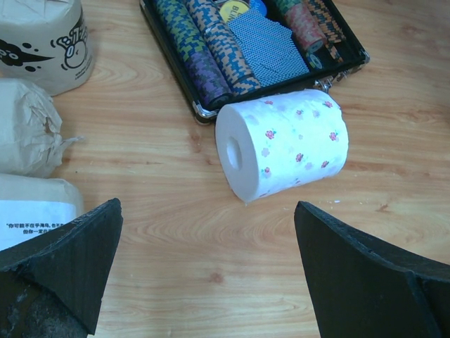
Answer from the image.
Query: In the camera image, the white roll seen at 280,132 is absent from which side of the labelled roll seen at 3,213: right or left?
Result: left
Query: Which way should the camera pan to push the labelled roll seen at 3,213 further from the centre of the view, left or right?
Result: right
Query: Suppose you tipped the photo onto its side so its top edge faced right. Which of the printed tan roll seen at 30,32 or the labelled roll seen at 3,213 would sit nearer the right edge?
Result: the printed tan roll
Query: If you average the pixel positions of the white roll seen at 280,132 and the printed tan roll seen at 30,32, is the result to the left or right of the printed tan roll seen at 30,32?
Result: right
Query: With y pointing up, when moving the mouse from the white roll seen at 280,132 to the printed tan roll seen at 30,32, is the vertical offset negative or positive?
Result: positive
